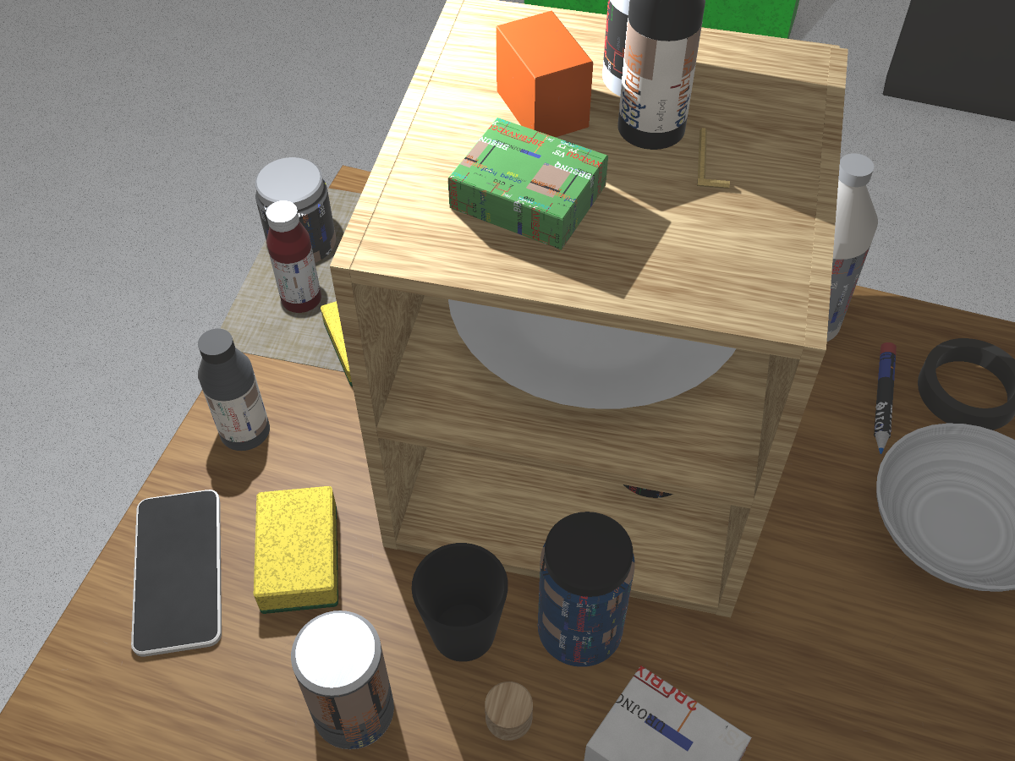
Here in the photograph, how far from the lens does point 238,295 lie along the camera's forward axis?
1190mm

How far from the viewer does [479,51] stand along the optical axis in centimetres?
84.7

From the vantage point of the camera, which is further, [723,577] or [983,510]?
[983,510]

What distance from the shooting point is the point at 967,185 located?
2.219 m

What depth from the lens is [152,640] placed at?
94.6 centimetres

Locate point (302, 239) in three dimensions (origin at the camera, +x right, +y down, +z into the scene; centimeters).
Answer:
(-20.3, -13.9, 110.6)

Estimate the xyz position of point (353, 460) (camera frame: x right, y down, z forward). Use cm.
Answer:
(-14.7, 7.6, 106.4)

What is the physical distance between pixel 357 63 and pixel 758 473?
6.180ft

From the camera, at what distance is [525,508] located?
1016 millimetres

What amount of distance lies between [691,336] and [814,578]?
39.3 centimetres

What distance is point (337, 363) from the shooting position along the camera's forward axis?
1.134 meters

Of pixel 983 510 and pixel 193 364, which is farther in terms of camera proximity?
pixel 193 364

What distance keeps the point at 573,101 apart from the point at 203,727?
574mm

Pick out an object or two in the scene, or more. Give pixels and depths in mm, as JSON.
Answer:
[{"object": "can", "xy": [343, 678], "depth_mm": 806}, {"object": "cup", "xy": [460, 599], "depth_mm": 963}]

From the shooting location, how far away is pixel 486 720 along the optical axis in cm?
90.0

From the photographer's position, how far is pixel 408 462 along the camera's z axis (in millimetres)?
987

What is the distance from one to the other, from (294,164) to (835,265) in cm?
55.6

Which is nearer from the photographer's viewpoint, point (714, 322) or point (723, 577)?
point (714, 322)
